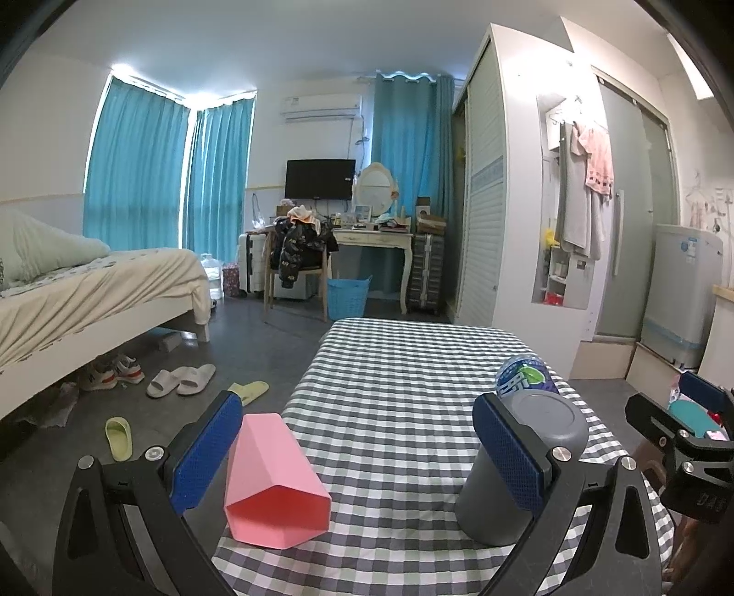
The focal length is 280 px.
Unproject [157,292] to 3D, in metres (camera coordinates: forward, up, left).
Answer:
(1.142, 0.108, 0.988)

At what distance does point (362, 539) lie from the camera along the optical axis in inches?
5.75

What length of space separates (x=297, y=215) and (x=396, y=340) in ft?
4.821

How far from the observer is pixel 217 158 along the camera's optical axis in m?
2.831

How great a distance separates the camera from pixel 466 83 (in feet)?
5.168

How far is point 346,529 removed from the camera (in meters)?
0.154

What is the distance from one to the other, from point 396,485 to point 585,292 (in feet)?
5.101

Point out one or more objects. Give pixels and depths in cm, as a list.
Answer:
- grey cup (489, 498): 12.6 cm
- pink faceted cup (271, 482): 12.3 cm
- checked tablecloth (404, 390): 34.2 cm

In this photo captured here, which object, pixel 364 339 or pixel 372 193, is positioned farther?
pixel 372 193

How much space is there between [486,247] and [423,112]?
1902mm

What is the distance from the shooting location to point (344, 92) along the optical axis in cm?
237.9

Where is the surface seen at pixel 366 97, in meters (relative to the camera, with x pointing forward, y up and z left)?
(2.370, 2.310, -0.106)

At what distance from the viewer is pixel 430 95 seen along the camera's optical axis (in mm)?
2233

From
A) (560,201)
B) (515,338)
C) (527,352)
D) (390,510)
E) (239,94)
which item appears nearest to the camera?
(390,510)

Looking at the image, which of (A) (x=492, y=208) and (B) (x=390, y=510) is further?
(A) (x=492, y=208)

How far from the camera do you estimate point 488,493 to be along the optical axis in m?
0.128

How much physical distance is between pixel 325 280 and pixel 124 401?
1.556 meters

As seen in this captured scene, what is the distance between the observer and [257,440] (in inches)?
6.52
